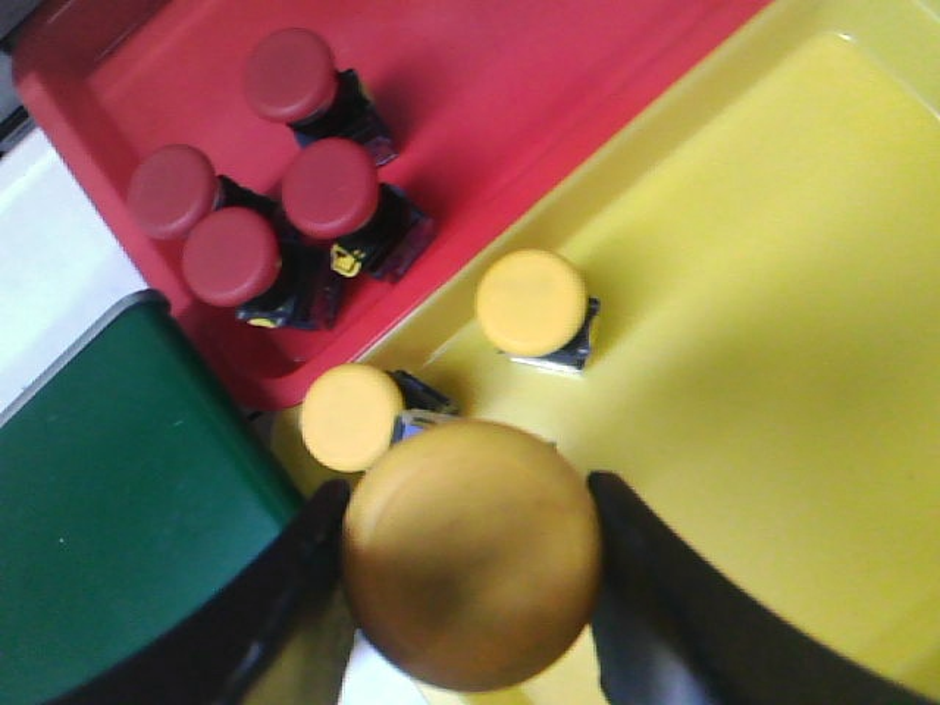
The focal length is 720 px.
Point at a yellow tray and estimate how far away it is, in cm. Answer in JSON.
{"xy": [752, 231], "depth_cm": 31.1}
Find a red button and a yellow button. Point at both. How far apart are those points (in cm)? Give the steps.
Red button: pixel (229, 250), depth ≈ 27.4 cm
Yellow button: pixel (530, 294), depth ≈ 25.0 cm
Difference across the image ≈ 11.3 cm
Depth difference = 27.4 - 25.0 = 2.4 cm
Distance = √(difference across the image² + depth difference²) = √(11.3² + 2.4²) = 11.6 cm
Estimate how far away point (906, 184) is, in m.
0.301
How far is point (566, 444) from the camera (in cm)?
31.4
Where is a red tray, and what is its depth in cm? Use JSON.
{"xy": [497, 94], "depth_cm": 34.5}
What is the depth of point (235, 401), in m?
0.288
